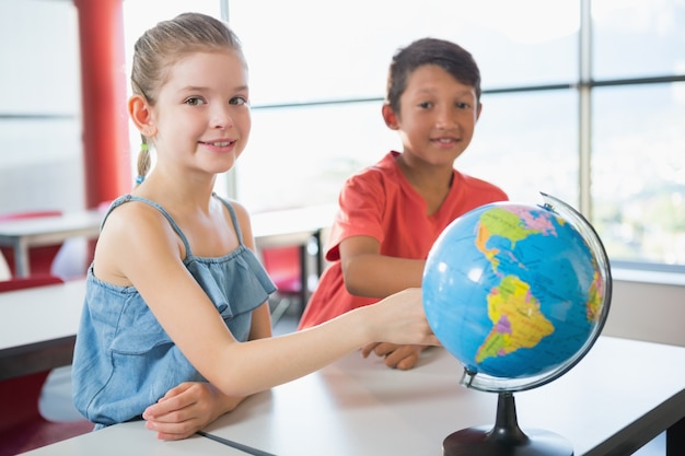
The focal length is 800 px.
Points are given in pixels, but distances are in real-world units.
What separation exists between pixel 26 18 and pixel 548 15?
4.41 metres

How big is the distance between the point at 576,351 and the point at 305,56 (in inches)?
192

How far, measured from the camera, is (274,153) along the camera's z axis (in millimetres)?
6125

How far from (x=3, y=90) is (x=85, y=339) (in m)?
5.55

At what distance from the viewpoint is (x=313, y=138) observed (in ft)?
19.1

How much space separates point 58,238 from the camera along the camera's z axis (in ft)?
15.4

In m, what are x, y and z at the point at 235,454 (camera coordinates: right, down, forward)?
(-0.16, 0.35, 1.22)

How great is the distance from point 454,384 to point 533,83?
3054mm

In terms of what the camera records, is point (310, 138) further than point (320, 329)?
Yes

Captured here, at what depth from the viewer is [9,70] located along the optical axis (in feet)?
21.3

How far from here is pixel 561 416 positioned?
53.7 inches

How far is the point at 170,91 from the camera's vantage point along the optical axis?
1.52 meters

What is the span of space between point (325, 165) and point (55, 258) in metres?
1.99

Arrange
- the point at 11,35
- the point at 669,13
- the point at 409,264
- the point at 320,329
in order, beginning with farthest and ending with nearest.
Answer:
the point at 11,35 > the point at 669,13 > the point at 409,264 > the point at 320,329

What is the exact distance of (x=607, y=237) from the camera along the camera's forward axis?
4172mm

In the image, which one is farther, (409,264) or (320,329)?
(409,264)

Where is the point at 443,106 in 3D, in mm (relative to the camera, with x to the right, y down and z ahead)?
(260, -312, 2047)

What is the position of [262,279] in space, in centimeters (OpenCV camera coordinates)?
(-18, 11, 176)

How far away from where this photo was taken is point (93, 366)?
1.54m

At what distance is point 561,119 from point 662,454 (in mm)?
1838

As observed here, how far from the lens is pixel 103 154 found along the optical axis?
7.11m

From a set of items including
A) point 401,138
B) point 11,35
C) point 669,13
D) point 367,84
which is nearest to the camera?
point 401,138

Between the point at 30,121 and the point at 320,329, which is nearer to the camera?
the point at 320,329
